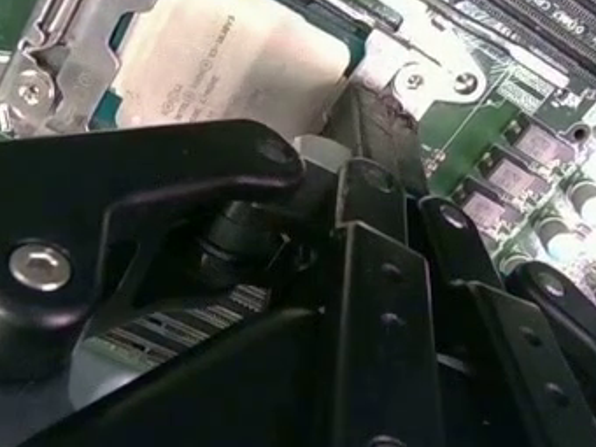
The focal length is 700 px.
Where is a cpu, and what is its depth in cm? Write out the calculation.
Location: (232, 48)
Edge pixels: (123, 44), (349, 56)
Size in the image = sqrt((349 - 123)^2 + (56 - 44)^2) = 226 px
Physical size: about 4.8 cm
Depth = focal length * physical size / size in the image = 700 * 4.8 / 226 = 14.9 cm
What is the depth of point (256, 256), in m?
0.11
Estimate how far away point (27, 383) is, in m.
0.07
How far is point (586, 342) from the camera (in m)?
0.11
